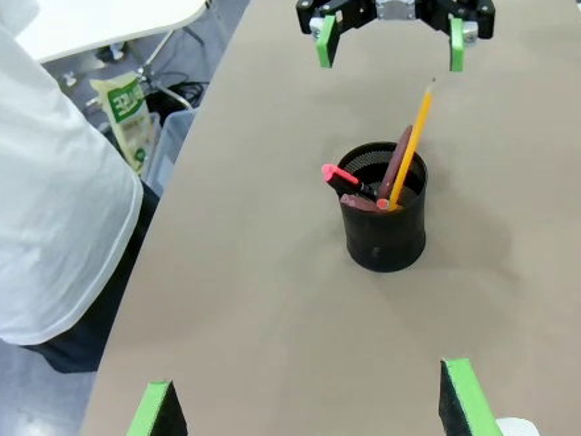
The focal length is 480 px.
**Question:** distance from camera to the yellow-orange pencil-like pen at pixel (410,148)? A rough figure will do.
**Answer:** 16 in

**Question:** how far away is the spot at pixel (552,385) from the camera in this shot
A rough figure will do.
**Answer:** 14 in

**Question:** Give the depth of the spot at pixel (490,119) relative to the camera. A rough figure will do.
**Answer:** 22 in

